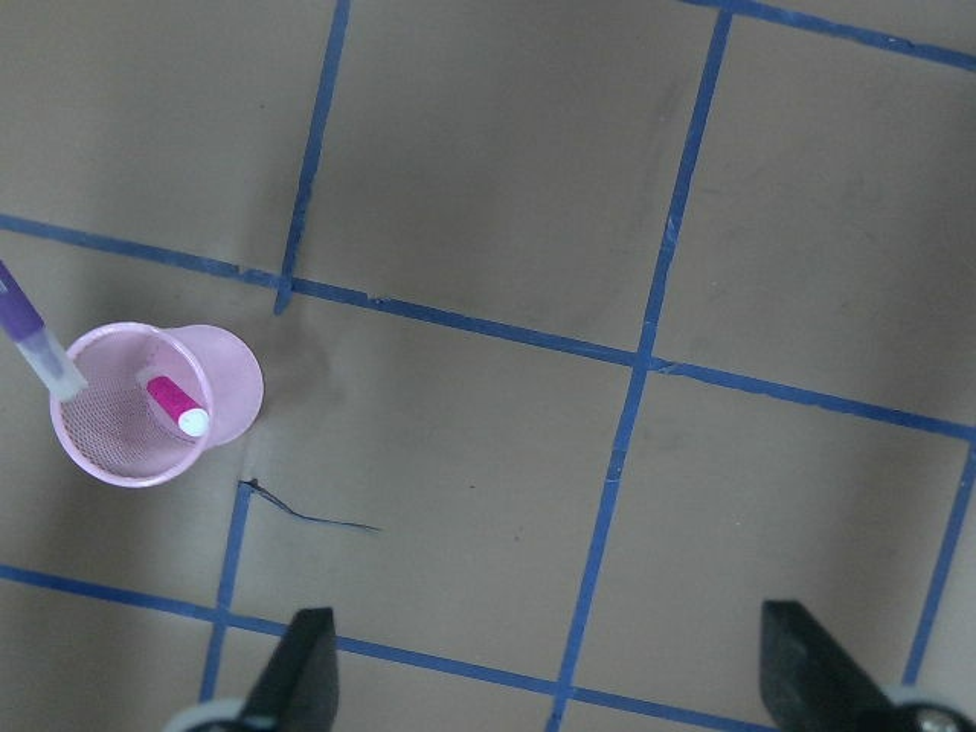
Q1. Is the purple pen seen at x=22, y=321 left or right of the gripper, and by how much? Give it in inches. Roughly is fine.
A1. Left: 9 inches.

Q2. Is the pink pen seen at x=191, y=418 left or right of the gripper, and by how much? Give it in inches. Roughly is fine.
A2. Left: 7 inches.

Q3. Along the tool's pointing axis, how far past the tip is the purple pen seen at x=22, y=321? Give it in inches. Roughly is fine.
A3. 7 inches.

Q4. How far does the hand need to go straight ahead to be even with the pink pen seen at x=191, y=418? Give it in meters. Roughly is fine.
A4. 0.21 meters.

